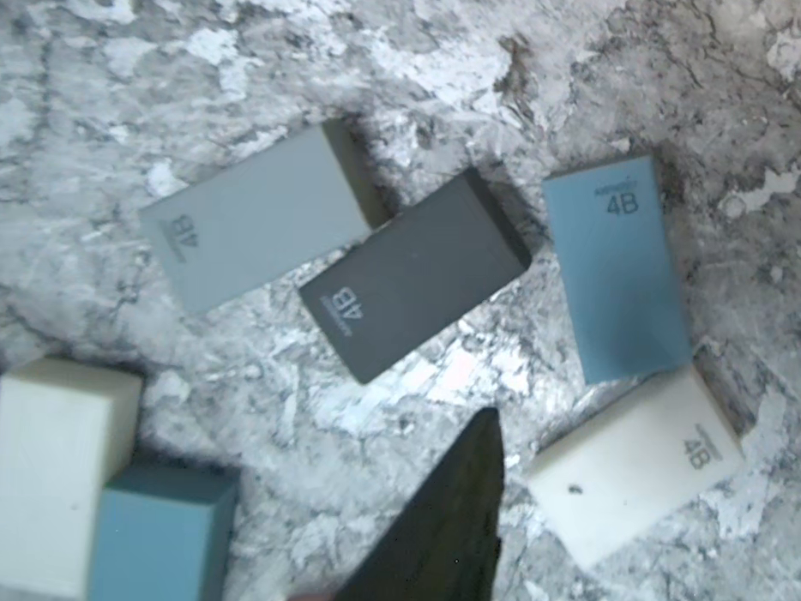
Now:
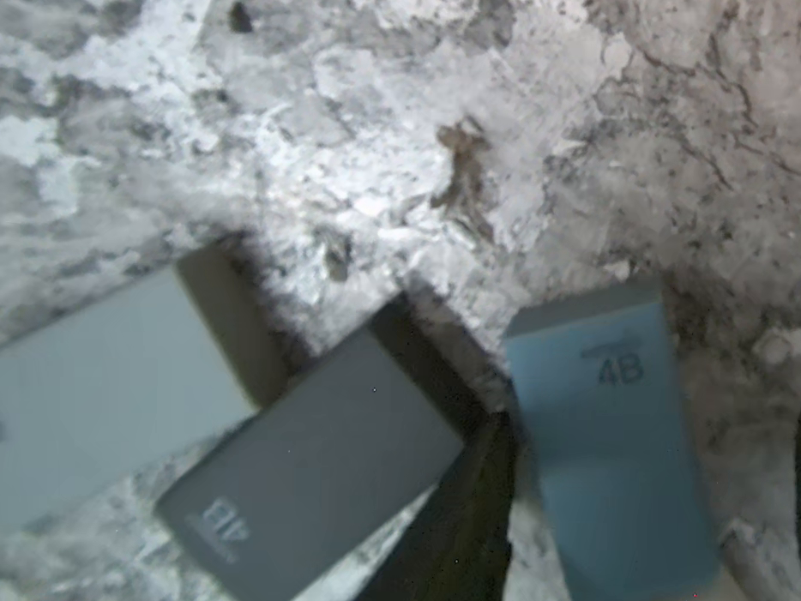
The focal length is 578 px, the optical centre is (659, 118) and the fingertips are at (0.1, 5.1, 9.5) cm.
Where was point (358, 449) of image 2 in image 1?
[441, 259]
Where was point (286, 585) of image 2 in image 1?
[384, 359]
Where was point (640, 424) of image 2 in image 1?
[635, 246]
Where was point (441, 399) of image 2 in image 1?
[502, 228]
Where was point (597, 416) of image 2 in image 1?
[606, 242]
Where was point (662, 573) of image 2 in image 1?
[652, 354]
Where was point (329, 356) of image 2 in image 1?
[416, 205]
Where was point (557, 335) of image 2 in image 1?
[578, 178]
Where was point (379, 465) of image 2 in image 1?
[459, 272]
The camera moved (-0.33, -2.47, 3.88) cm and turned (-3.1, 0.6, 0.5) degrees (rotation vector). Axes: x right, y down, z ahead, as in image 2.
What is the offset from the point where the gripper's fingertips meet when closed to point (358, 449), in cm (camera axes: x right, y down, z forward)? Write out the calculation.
Same point in image 1: (441, 259)
Lens distortion: small
Without the rotation = (441, 259) rotated by (3.1, -0.6, -0.5) degrees = (438, 229)
Shift in y = 229 - 449 = -220 px
Pixels from centre = 229 - 118 = 111 px
Depth = (focal length * move down - pixels from centre * move ahead) / shift = (578 * (-2.47) - 111 * 3.88) / (-220) = (-1427.66 - 430.68) / (-220) = -1858.34 / (-220) = 8.4 cm
Right of the camera: about -4.4 cm
Down from the camera: about 4.5 cm
From the fingertips = (right, down, depth) - fingertips = (-4.4, 4.5, 8.4) - (0.1, 5.1, 9.5) = (-4.5, -0.6, -1.1) cm
Between the fingers? maybe
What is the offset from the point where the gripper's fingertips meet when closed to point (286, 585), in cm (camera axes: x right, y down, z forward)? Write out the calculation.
Same point in image 1: (384, 359)
Lens distortion: small
Without the rotation = (384, 359) rotated by (3.1, -0.6, -0.5) degrees = (384, 327)
Shift in y = 327 - 585 = -258 px
Pixels from centre = 327 - 118 = 209 px
Depth = (focal length * move down - pixels from centre * move ahead) / shift = (578 * (-2.47) - 209 * 3.88) / (-258) = (-1427.66 - 810.92) / (-258) = -2238.58 / (-258) = 8.7 cm
Right of the camera: about -5.6 cm
Down from the camera: about 6.6 cm
From the fingertips = (right, down, depth) - fingertips = (-5.6, 6.6, 8.7) - (0.1, 5.1, 9.5) = (-5.7, 1.5, -0.8) cm
Between the fingers? no
